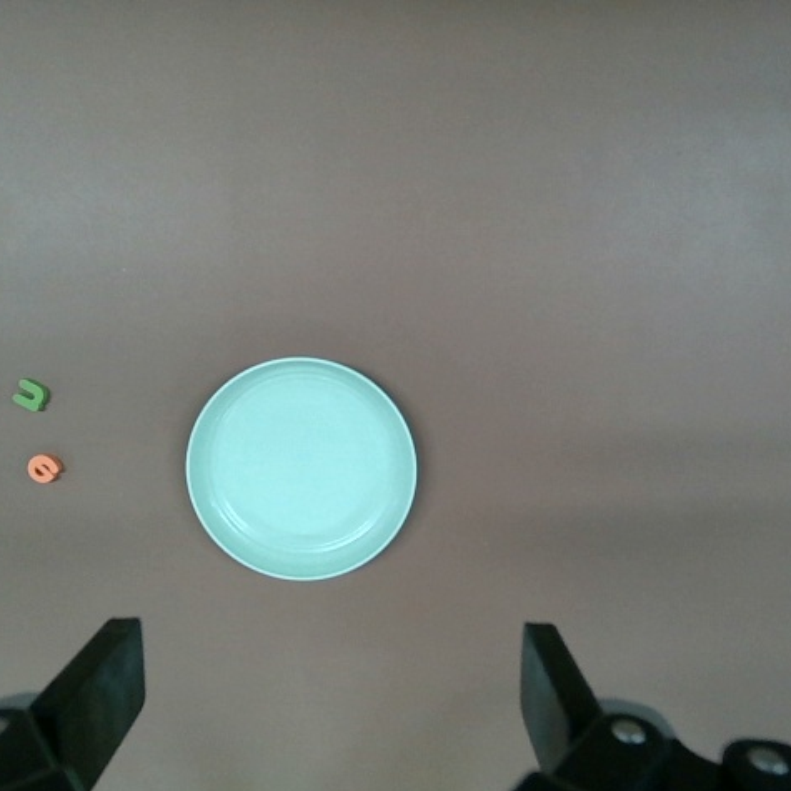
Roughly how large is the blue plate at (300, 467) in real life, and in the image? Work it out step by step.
Actual size: about 19.7 cm
Edge pixels: (187, 469), (415, 469)
Size in pixels = 415 - 187 = 228 px
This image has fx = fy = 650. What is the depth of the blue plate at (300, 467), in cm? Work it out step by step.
Distance = focal length * actual size / size in pixels = 650 * 19.7 / 228 = 56.2 cm
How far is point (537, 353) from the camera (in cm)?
56.2
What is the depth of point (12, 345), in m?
0.562
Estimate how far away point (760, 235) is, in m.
0.546
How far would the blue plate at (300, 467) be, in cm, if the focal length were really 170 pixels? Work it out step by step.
Distance = focal length * actual size / size in pixels = 170 * 19.7 / 228 = 14.7 cm
